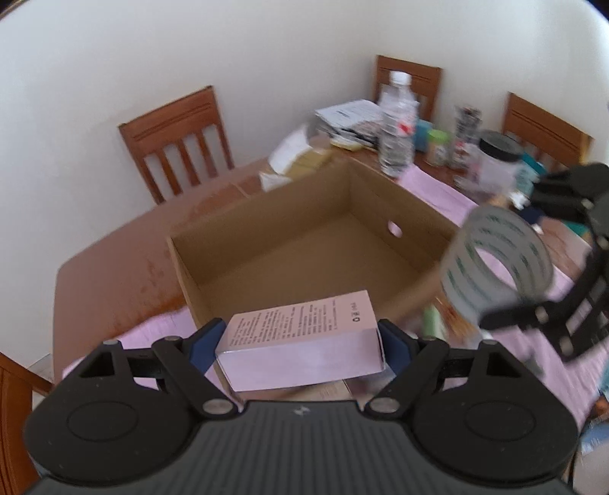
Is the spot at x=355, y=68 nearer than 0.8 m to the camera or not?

nope

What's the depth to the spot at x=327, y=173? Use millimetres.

It's 402 mm away.

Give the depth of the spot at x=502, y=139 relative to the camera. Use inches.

Estimated at 15.1 in.

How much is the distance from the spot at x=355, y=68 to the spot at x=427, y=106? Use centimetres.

It's about 43.8 cm.

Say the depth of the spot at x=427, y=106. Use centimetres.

Approximately 109.9 cm.

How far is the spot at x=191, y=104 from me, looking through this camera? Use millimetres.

Roughly 896 mm from the viewpoint.

